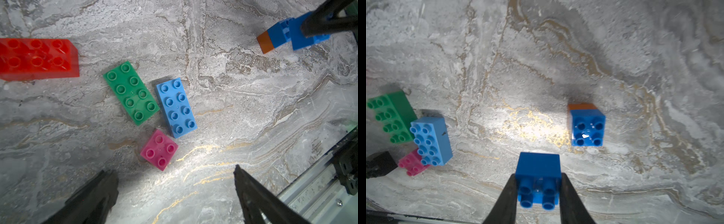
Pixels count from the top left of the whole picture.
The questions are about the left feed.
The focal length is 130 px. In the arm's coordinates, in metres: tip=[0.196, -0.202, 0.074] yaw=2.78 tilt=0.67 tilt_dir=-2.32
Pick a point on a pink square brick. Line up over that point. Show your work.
Pink square brick: at (159, 150)
Going straight down, the gripper lands at: (165, 161)
Offset right in the picture ≈ -0.006 m
Offset up in the picture ≈ 0.011 m
Picture right, in the arm's axes = (cos(yaw), sin(yaw)) = (cos(2.78), sin(2.78)) = (-0.935, 0.354)
Picture up, in the arm's axes = (-sin(yaw), cos(yaw)) = (-0.354, -0.935)
Move = offset right × picture right + offset up × picture up = -0.006 × (-0.935, 0.354) + 0.011 × (-0.354, -0.935) = (0.002, -0.012) m
New position = tip + move = (0.196, -0.202) + (0.002, -0.012) = (0.198, -0.214) m
Distance to move = √(0.002² + (-0.012)²) = 0.012 m
Lined up before the move (within 0.02 m)? 0.012 < 0.02, so yes
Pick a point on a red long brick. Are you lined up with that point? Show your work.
Red long brick: at (36, 58)
Going straight down, the gripper lands at: (165, 161)
Offset right in the picture ≈ -0.122 m
Offset up in the picture ≈ 0.094 m
Picture right, in the arm's axes = (cos(yaw), sin(yaw)) = (cos(2.78), sin(2.78)) = (-0.935, 0.354)
Picture up, in the arm's axes = (-sin(yaw), cos(yaw)) = (-0.354, -0.935)
Move = offset right × picture right + offset up × picture up = -0.122 × (-0.935, 0.354) + 0.094 × (-0.354, -0.935) = (0.081, -0.131) m
New position = tip + move = (0.196, -0.202) + (0.081, -0.131) = (0.277, -0.333) m
Distance to move = √(0.081² + (-0.131)²) = 0.154 m
Lined up (within 0.02 m)? 0.154 ≥ 0.02, so no
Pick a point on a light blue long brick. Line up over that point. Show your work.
Light blue long brick: at (176, 107)
Going straight down, the gripper lands at: (165, 161)
Offset right in the picture ≈ 0.014 m
Offset up in the picture ≈ 0.057 m
Picture right, in the arm's axes = (cos(yaw), sin(yaw)) = (cos(2.78), sin(2.78)) = (-0.935, 0.354)
Picture up, in the arm's axes = (-sin(yaw), cos(yaw)) = (-0.354, -0.935)
Move = offset right × picture right + offset up × picture up = 0.014 × (-0.935, 0.354) + 0.057 × (-0.354, -0.935) = (-0.033, -0.048) m
New position = tip + move = (0.196, -0.202) + (-0.033, -0.048) = (0.163, -0.250) m
Distance to move = √((-0.033)² + (-0.048)²) = 0.058 m
Lined up before the move (within 0.02 m)? 0.058 ≥ 0.02, so no
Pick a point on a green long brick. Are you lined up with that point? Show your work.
Green long brick: at (132, 93)
Going straight down, the gripper lands at: (165, 161)
Offset right in the picture ≈ -0.037 m
Offset up in the picture ≈ 0.069 m
Picture right, in the arm's axes = (cos(yaw), sin(yaw)) = (cos(2.78), sin(2.78)) = (-0.935, 0.354)
Picture up, in the arm's axes = (-sin(yaw), cos(yaw)) = (-0.354, -0.935)
Move = offset right × picture right + offset up × picture up = -0.037 × (-0.935, 0.354) + 0.069 × (-0.354, -0.935) = (0.010, -0.078) m
New position = tip + move = (0.196, -0.202) + (0.010, -0.078) = (0.206, -0.280) m
Distance to move = √(0.010² + (-0.078)²) = 0.079 m
Lined up (within 0.02 m)? 0.079 ≥ 0.02, so no
